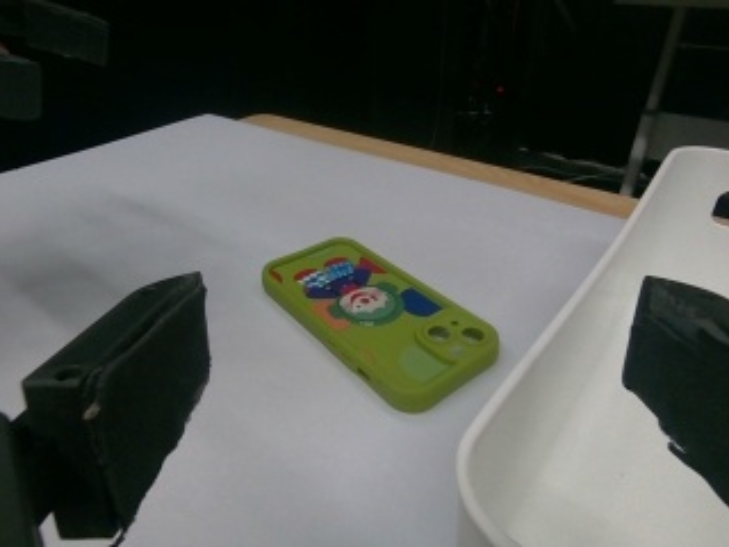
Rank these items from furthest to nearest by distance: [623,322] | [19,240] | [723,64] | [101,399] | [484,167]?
[723,64] > [484,167] > [19,240] > [623,322] > [101,399]

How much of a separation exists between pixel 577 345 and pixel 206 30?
4.706 ft

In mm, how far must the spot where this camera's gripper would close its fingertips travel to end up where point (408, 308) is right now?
183

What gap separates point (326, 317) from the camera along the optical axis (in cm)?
28.8

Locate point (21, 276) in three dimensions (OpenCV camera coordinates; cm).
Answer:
(-24.2, 0.2, 34.6)

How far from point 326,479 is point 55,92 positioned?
1.136 m

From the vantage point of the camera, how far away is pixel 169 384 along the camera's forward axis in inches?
3.23

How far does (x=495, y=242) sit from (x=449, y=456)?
0.653ft

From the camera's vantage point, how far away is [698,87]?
158.6cm

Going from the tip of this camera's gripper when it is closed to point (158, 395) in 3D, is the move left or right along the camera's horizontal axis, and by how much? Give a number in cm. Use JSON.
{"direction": "left", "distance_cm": 4.2}

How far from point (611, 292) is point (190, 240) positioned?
301mm

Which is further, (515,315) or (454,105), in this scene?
(454,105)

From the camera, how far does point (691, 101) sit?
160.9 cm

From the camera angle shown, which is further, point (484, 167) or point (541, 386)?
point (484, 167)

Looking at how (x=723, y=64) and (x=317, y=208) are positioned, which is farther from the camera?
(x=723, y=64)

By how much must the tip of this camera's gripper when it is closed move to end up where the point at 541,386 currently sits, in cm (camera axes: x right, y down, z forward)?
(4.6, 2.7, 4.1)

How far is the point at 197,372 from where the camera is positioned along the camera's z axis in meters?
0.093

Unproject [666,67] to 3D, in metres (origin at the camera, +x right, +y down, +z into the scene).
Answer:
(0.865, -0.591, 1.404)

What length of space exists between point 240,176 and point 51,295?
214mm

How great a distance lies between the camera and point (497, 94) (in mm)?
1983

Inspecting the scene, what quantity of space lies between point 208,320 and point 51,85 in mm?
1000

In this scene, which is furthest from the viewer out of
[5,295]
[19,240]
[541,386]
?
[19,240]

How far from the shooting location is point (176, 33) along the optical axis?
1.261 metres

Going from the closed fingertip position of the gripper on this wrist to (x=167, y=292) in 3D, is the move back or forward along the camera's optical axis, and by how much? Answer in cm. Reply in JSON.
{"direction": "back", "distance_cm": 2.5}

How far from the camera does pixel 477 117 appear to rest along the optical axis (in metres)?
1.831

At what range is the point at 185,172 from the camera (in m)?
0.501

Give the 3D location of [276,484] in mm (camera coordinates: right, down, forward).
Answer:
(-38, 91, 212)
